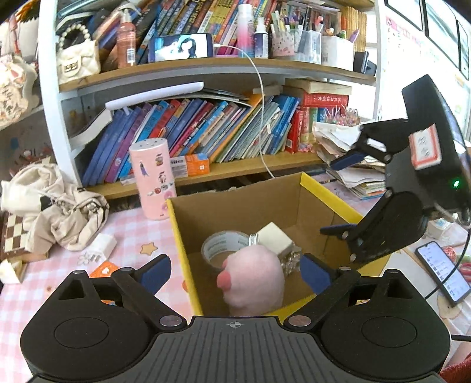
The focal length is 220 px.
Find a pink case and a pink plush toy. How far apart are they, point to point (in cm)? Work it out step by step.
Pink case: at (149, 156), depth ≈ 38.4 cm
Pink plush toy: at (250, 281), depth ≈ 21.2 cm
Difference across the image ≈ 24.3 cm
Depth difference = 38.4 - 21.2 = 17.2 cm
Total distance = √(difference across the image² + depth difference²) = √(24.3² + 17.2²) = 29.8 cm
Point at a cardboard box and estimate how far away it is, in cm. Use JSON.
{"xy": [296, 202], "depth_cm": 40.1}
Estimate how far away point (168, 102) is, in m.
0.495
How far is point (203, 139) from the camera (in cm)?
56.6
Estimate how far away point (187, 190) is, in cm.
56.8
